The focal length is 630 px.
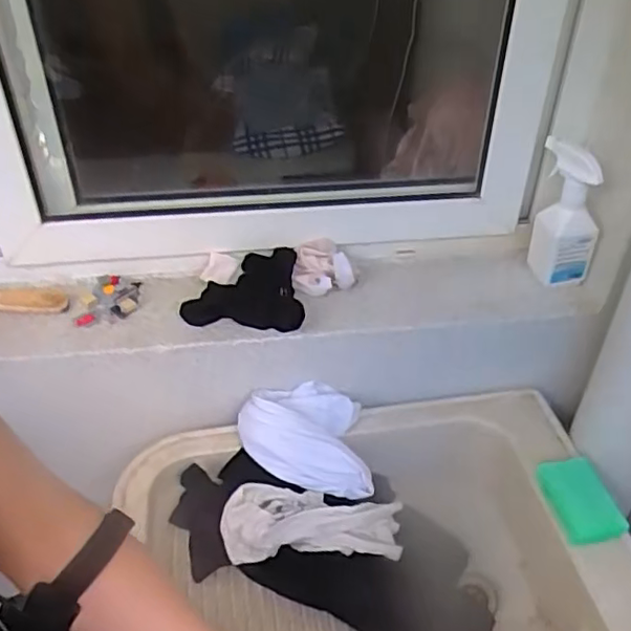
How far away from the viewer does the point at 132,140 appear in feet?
4.123

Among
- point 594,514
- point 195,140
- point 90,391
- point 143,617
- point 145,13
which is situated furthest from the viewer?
point 195,140

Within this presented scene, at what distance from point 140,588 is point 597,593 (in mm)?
500

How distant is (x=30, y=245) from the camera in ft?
2.693

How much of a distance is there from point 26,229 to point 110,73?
0.473m

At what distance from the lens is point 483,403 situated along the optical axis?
88.5 centimetres

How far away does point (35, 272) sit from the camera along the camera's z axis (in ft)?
2.774

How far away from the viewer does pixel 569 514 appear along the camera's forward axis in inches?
29.10

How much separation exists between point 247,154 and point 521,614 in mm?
1544

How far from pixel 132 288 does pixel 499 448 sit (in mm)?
548

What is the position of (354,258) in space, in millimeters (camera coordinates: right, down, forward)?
(56, -82, 909)

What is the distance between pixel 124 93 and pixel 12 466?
943 millimetres

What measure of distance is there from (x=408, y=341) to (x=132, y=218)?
0.391 m

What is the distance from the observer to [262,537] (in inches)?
28.10

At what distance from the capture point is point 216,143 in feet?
6.322

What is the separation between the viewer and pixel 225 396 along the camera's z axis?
844 millimetres

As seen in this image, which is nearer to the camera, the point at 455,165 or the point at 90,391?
the point at 90,391

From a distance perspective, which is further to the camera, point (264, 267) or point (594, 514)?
point (264, 267)

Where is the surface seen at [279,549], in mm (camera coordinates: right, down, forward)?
(-42, 272, 735)

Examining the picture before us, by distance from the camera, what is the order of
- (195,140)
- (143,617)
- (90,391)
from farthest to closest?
(195,140)
(90,391)
(143,617)

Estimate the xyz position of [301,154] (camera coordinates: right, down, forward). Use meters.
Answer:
(-0.045, -0.513, 2.021)

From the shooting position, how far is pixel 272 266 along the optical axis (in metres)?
0.861

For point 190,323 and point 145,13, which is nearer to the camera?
point 190,323
